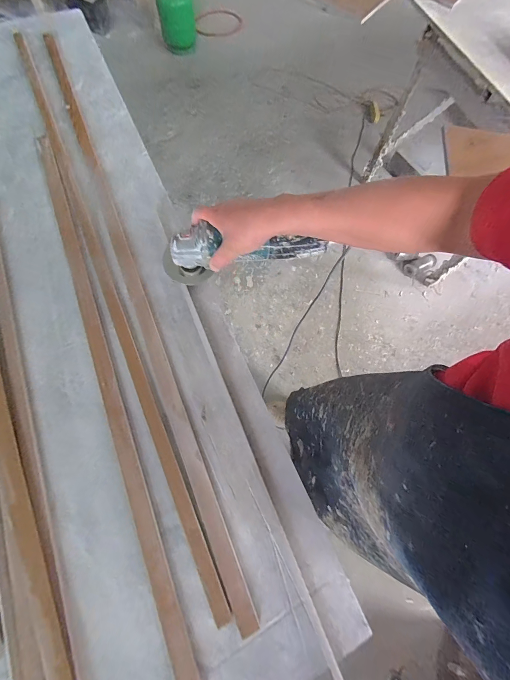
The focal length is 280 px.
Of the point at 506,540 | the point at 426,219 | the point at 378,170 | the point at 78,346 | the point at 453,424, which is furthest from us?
the point at 378,170

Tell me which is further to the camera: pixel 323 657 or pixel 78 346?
pixel 78 346

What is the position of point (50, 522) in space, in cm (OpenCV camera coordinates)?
(-26.9, 24.1, 37.5)

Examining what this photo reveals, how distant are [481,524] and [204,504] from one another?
0.324 metres

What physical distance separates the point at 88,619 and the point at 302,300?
1.360 metres

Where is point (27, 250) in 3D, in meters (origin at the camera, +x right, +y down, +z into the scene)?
(-0.416, -0.164, 0.510)

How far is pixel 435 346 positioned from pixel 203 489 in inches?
58.20

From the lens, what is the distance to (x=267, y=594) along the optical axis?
381 mm

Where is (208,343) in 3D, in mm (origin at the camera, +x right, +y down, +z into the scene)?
(-79, 5, 475)

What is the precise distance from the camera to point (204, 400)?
447 millimetres

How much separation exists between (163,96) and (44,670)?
2833 mm

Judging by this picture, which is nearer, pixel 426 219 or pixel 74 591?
pixel 426 219

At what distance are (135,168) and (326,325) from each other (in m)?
1.114

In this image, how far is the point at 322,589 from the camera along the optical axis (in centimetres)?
37.9

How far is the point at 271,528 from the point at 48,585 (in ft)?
0.935

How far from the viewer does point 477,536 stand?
0.201m

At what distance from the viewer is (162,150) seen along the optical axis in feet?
6.027

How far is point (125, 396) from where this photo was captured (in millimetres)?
439

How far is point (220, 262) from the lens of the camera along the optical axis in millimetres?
424

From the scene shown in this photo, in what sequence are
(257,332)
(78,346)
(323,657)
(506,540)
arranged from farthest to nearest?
(257,332) > (78,346) > (323,657) > (506,540)

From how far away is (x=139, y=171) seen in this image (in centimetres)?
58.6

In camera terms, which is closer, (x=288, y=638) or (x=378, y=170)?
(x=288, y=638)

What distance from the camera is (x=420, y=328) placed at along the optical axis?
4.907ft
